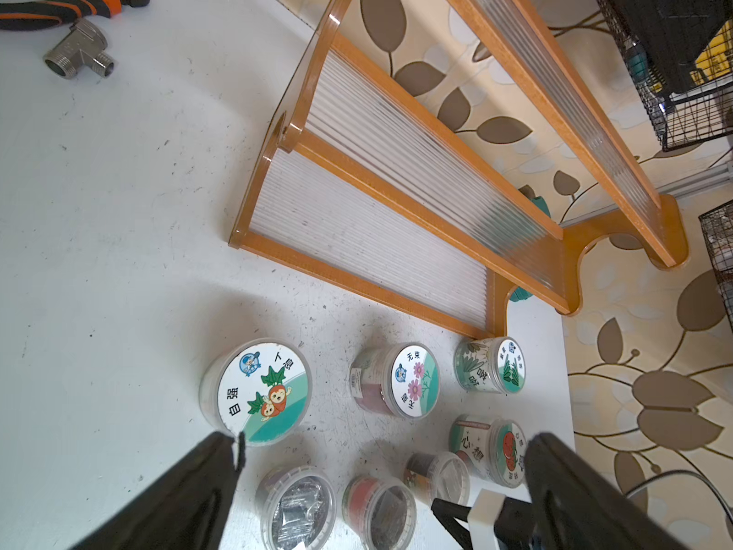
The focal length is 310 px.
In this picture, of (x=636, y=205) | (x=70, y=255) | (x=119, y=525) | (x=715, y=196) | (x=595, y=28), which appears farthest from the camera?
(x=715, y=196)

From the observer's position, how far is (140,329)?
0.302 metres

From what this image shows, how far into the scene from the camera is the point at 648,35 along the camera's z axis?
324 mm

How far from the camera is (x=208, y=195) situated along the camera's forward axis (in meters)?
0.362

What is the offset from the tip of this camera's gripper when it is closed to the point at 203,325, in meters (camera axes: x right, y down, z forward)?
(-0.175, -0.001, 0.235)

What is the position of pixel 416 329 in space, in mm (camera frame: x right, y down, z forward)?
(82, 83, 495)

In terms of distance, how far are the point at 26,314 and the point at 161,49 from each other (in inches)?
11.66

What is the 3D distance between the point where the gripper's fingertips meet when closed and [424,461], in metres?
0.372

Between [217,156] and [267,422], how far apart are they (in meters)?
0.290

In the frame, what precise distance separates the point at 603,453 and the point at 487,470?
51.7 cm

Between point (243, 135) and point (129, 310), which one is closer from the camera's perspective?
point (129, 310)

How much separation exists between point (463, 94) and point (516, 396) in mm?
576

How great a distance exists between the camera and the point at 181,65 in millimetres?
378

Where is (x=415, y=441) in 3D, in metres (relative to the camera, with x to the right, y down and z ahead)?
(0.072, 0.228, 0.446)

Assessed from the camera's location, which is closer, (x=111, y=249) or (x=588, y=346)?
(x=111, y=249)

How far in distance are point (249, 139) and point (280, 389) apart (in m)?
0.298

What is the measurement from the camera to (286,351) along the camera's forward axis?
28.5cm

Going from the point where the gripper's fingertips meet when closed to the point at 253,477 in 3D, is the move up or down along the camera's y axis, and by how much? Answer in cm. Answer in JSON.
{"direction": "down", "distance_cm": 14.7}

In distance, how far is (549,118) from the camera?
234 mm

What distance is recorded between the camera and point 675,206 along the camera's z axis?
1.311 ft

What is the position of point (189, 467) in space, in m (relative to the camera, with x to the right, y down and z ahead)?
(-0.045, 0.046, 0.080)

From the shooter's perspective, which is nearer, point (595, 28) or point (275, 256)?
point (275, 256)

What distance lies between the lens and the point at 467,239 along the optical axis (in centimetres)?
35.7

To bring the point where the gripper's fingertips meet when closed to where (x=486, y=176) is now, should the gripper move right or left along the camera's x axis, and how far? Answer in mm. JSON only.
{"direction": "right", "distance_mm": 160}

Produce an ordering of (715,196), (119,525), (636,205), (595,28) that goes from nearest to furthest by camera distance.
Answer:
(119,525) → (636,205) → (595,28) → (715,196)

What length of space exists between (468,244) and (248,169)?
286 millimetres

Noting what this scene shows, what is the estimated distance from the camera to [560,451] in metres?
0.080
